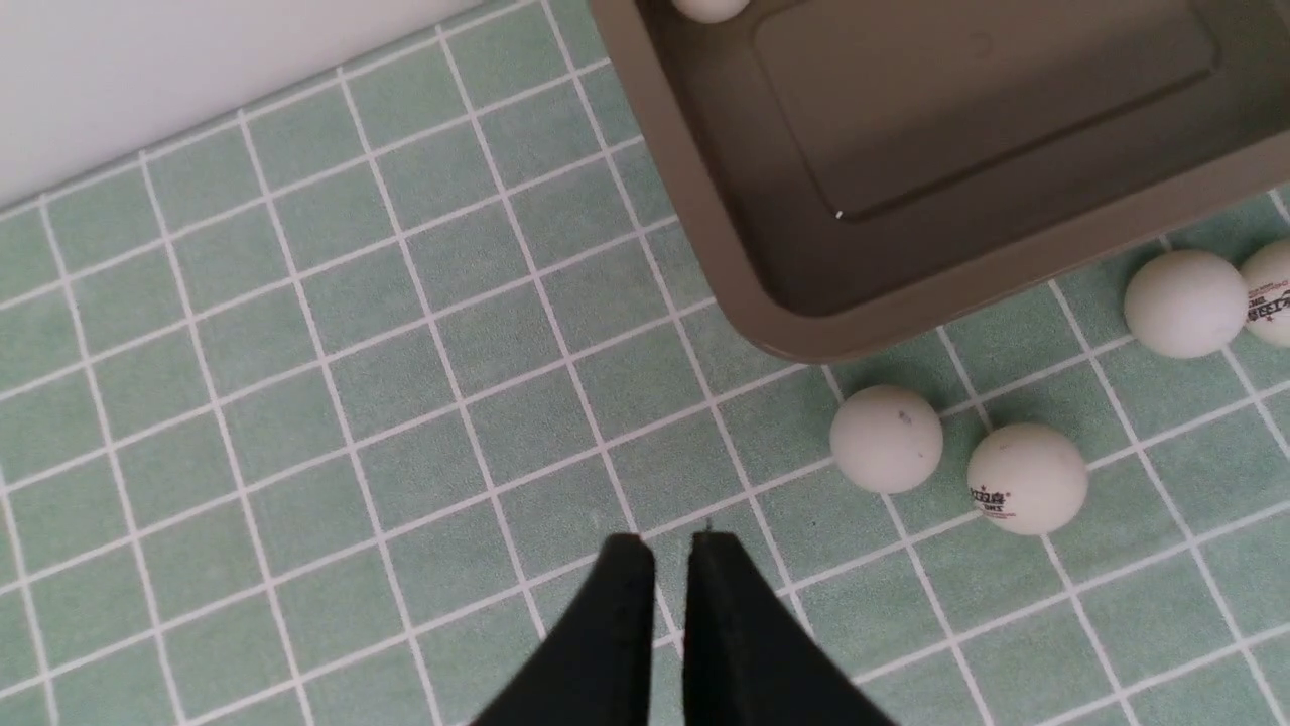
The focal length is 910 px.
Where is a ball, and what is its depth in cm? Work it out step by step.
Position in the image: (884, 435)
Opposite edges: (833, 421), (940, 457)
Apparent span = √((940 − 833)² + (457 − 421)²) = 113 px
Real span ≈ 3.9 cm
Depth = focal length × real span / apparent span = 910 × 3.9 / 113 = 31.4 cm
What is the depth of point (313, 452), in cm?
37.4
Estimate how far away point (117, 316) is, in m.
0.392
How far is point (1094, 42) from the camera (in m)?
0.382
